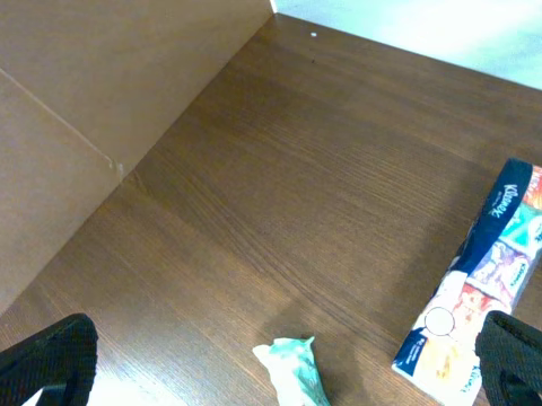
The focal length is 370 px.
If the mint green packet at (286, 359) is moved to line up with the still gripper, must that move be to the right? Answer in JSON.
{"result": true}
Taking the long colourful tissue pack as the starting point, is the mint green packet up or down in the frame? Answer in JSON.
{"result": "down"}
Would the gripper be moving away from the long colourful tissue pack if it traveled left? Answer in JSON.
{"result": true}
